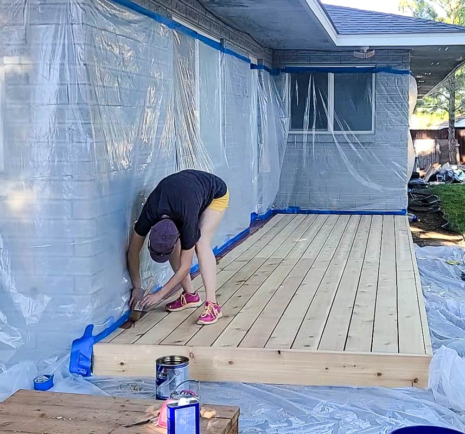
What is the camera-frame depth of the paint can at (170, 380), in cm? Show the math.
Edge pixels: (166, 355), (166, 399)
Real span across the view ≈ 19.3 cm
Span in the image = 399 − 355 = 44 px
Focal length ≈ 690 px
Distance from the camera = focal length × real span / span in the image = 690 × 19.3 / 44 = 302.7 cm
